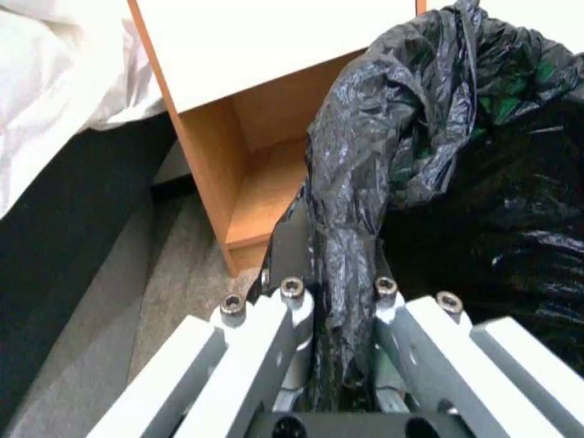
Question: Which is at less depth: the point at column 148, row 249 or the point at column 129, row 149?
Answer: The point at column 129, row 149.

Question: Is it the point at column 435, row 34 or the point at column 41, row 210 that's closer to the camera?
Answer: The point at column 435, row 34.

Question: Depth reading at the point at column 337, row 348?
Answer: 9cm.

